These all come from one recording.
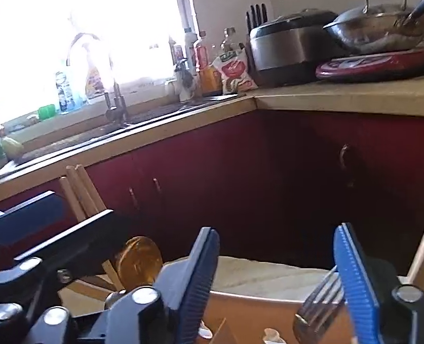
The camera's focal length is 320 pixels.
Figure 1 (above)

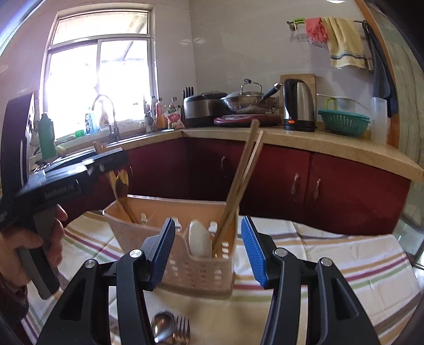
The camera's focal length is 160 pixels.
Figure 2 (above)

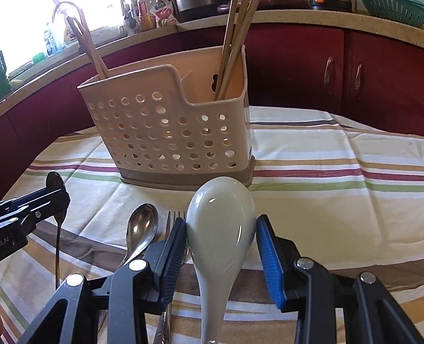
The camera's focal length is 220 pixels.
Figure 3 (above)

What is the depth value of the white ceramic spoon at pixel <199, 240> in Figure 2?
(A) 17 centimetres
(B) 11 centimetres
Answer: A
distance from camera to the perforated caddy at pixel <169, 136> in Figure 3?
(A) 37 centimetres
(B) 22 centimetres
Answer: B
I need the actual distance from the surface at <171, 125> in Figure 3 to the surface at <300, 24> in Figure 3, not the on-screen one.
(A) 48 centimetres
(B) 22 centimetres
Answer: A
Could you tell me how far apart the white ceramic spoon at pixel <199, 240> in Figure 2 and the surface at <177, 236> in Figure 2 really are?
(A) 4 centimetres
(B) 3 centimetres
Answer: B
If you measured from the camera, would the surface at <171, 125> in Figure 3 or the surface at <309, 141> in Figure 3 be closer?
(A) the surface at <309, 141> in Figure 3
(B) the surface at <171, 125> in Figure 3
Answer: B
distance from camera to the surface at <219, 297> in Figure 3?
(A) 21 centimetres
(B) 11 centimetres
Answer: B
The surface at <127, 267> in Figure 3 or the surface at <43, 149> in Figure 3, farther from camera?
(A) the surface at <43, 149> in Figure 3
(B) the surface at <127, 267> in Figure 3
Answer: A
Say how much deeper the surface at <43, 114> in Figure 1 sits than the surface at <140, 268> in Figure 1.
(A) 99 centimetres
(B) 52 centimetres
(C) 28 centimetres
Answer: A
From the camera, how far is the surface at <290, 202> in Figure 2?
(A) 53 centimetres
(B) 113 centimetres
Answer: A
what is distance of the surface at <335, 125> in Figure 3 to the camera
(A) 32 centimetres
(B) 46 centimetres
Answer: A
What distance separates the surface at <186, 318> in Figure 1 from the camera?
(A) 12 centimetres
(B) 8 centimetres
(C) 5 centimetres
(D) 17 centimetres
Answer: B
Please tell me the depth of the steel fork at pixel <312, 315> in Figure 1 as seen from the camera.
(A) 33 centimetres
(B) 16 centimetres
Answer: B
